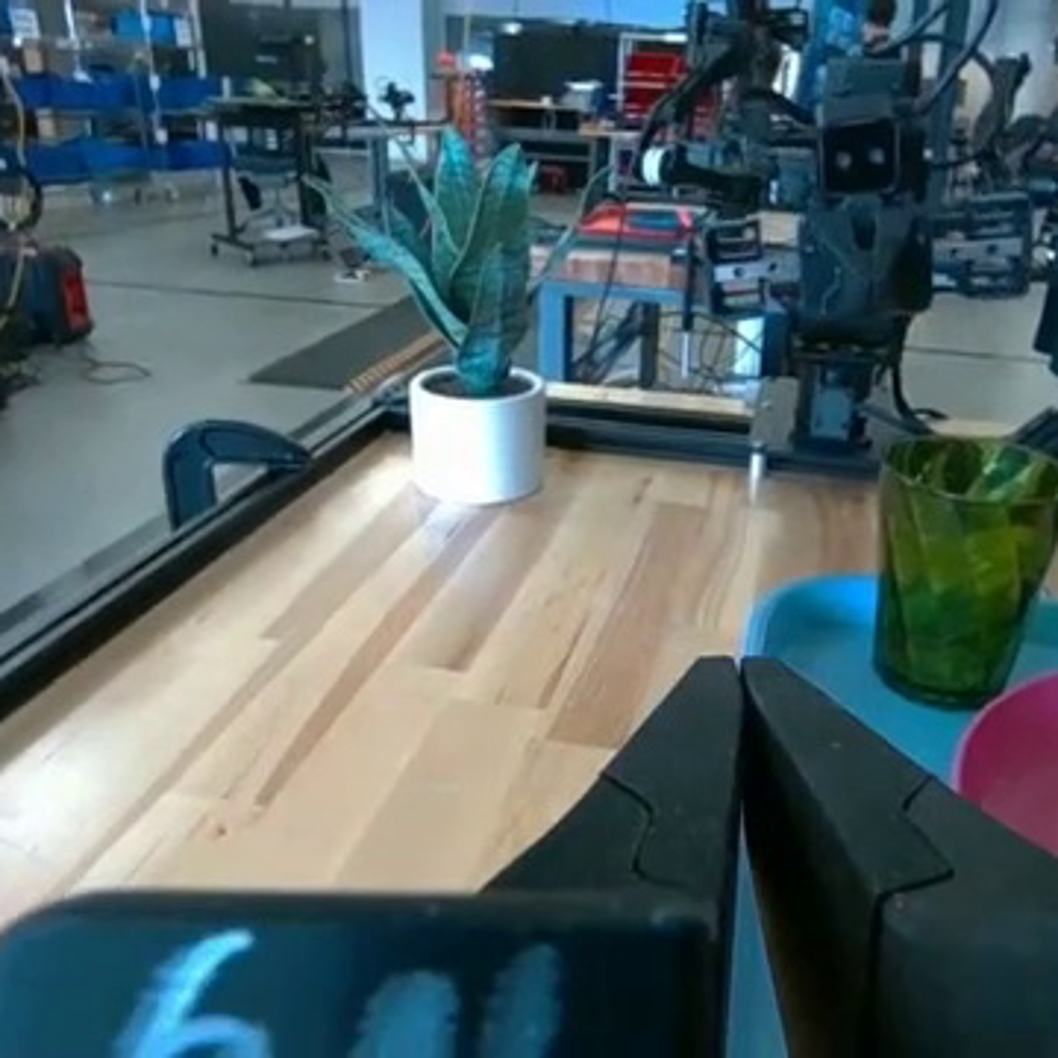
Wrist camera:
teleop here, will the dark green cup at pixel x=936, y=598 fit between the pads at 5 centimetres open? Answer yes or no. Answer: No
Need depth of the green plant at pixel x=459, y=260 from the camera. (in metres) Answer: 0.609 metres
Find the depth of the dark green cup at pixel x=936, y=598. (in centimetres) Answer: 44.4 centimetres
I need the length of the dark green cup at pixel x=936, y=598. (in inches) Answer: 5.3 inches
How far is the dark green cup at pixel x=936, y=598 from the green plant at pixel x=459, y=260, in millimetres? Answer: 368 millimetres
